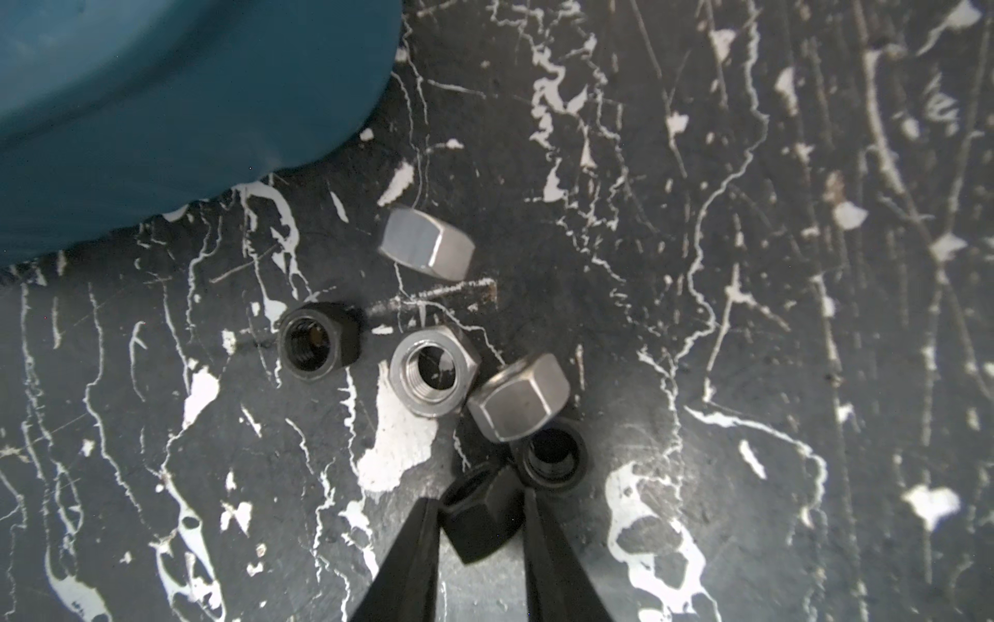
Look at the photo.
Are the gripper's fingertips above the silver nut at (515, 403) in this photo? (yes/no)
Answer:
No
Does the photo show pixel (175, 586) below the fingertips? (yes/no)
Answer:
Yes
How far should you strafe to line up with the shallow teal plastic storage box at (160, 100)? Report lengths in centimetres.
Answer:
5.5 centimetres to the left
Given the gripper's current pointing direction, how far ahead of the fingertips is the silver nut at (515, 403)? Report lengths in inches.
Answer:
0.2 inches
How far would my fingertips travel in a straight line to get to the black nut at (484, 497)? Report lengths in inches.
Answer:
0.5 inches
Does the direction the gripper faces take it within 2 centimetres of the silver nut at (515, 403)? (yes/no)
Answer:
No
